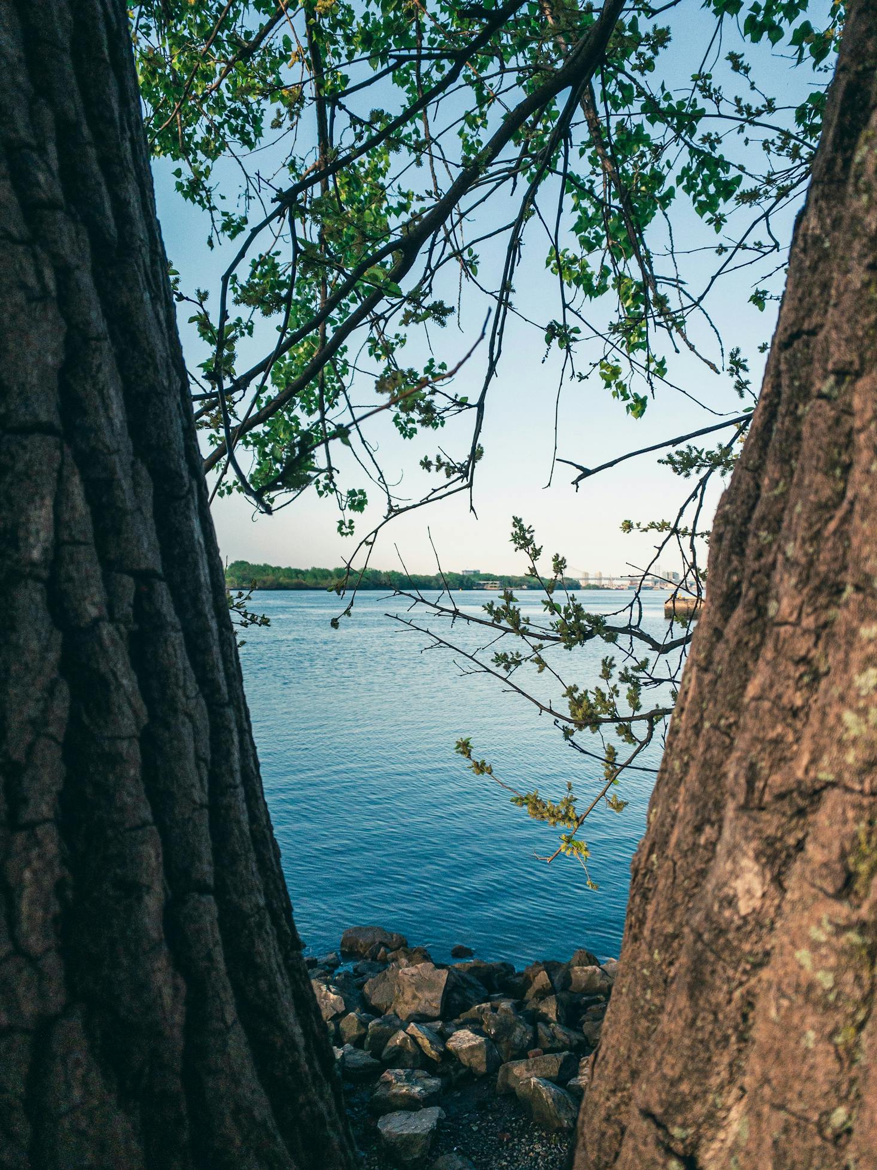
**Find the distance between the gray rock at pixel (537, 1069) and the camera. Give it in meters.**
3.92 m

